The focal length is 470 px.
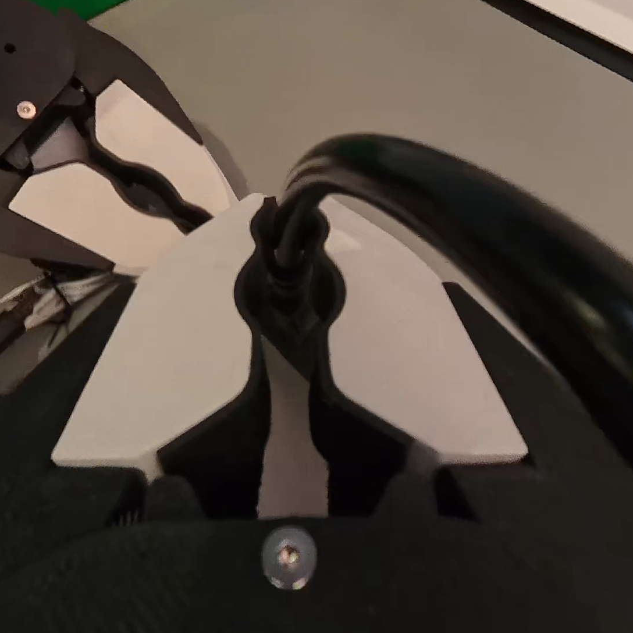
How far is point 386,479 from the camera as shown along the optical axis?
78mm

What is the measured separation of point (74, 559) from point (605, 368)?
56mm

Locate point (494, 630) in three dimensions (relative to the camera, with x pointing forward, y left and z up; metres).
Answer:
(0.052, -0.017, -0.029)

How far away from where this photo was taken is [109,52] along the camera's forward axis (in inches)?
6.38

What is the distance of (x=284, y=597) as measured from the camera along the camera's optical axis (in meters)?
0.054

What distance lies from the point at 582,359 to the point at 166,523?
4.7 cm

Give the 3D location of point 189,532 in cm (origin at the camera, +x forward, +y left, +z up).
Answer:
(5.7, 1.4, -2.3)

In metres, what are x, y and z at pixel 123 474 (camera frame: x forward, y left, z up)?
(0.067, 0.026, -0.020)

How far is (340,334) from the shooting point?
0.086 meters

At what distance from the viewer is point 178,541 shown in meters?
0.056

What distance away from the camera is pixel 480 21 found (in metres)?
0.250

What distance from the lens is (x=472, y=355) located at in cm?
8.3

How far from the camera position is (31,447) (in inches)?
2.69

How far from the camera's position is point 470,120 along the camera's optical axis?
0.235 meters
